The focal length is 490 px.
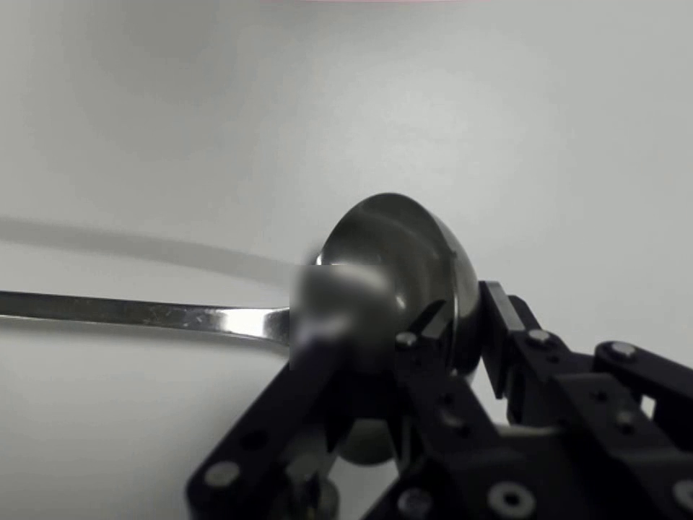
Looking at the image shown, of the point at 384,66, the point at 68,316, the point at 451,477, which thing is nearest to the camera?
the point at 451,477

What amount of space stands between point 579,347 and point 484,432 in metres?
0.176

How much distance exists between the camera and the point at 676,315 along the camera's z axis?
0.804 feet

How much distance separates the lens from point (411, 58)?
23.5 centimetres

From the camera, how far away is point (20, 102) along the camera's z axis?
0.212 meters

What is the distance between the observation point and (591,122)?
0.245 metres

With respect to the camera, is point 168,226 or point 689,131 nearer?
point 168,226

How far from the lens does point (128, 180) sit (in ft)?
0.706

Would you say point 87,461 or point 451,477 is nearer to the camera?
point 451,477

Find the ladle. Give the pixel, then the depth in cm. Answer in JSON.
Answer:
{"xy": [206, 318], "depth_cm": 20.7}

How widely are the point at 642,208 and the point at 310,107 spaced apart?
0.578 ft

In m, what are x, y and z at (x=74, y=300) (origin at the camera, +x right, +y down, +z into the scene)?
(-0.108, 0.016, 0.205)

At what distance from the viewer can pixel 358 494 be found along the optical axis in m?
0.219

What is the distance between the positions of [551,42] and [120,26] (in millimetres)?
203

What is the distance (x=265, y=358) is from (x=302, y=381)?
110 millimetres

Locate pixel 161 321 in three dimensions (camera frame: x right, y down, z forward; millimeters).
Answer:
(-74, 25, 204)

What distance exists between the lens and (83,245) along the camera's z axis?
211 mm

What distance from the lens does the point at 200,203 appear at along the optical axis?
218 millimetres
